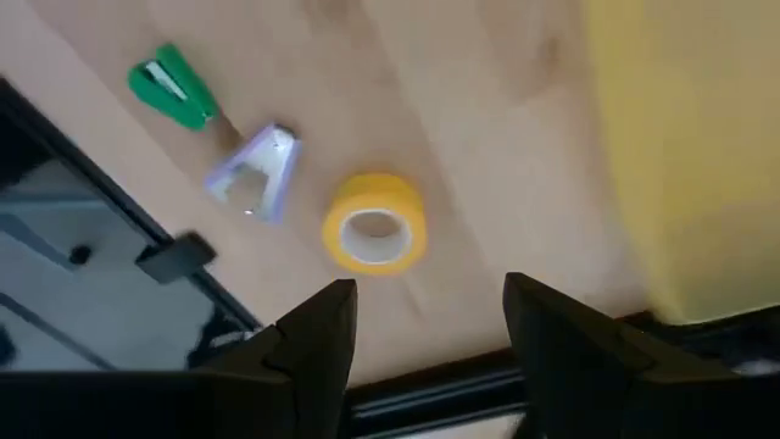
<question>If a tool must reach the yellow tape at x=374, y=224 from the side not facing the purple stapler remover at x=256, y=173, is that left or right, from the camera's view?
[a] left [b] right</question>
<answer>b</answer>
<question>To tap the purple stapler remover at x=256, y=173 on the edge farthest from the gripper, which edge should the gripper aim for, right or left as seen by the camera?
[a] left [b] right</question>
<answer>a</answer>
